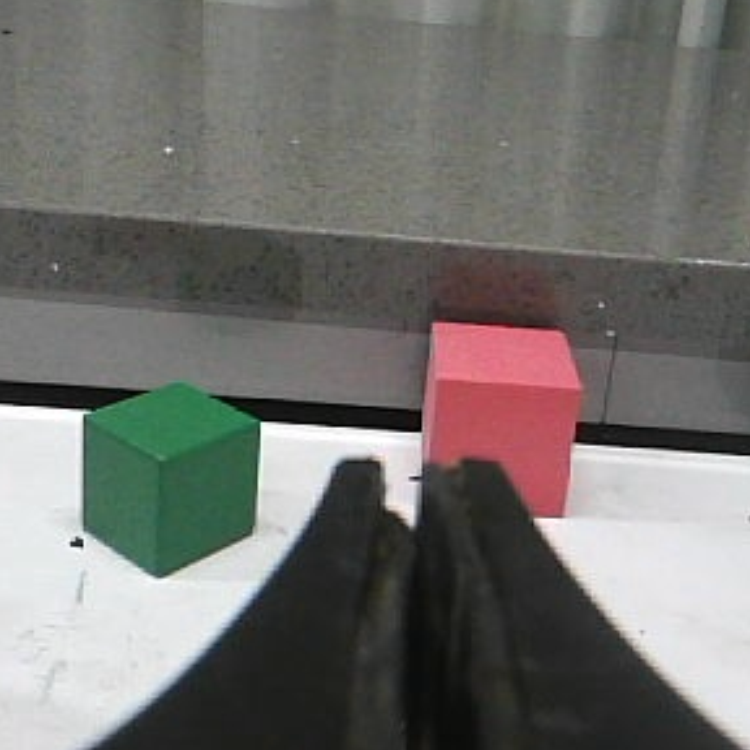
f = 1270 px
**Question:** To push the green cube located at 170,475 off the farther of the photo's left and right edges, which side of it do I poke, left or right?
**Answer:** left

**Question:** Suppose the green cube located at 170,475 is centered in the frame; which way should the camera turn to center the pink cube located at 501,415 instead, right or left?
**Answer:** right

